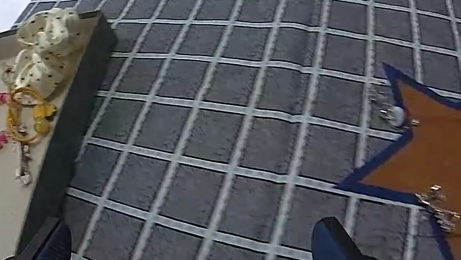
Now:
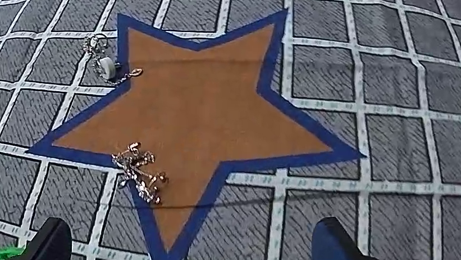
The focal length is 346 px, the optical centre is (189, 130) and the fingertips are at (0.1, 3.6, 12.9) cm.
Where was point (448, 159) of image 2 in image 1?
out of view
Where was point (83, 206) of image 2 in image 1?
[395, 236]
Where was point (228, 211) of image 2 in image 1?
out of view
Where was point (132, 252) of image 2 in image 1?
out of view
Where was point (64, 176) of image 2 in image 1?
[374, 211]
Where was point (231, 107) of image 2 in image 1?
out of view
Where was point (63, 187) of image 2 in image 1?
[374, 220]
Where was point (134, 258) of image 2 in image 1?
out of view
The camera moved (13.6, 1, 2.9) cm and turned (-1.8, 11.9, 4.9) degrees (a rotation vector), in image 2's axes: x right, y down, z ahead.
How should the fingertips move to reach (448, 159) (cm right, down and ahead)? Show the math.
Match in image 1: out of view, so can't triangulate
Depth by eye ≈ 13.8 cm
Right of the camera ≈ 13.1 cm
Down from the camera ≈ 1.5 cm
Offset = (right, down, depth) − fingertips = (13.1, 1.5, 13.8) − (0.1, 3.6, 12.9) = (13.0, -2.1, 0.9) cm
Between the fingers? no
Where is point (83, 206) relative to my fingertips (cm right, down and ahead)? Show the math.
Match in image 1: (395, 236)
Lens distortion: too large to triangulate
Depth by eye ≈ 15.8 cm
Right of the camera ≈ -5.1 cm
Down from the camera ≈ 3.6 cm
Offset = (right, down, depth) − fingertips = (-5.1, 3.6, 15.8) − (0.1, 3.6, 12.9) = (-5.2, 0.0, 2.9) cm
Between the fingers? no
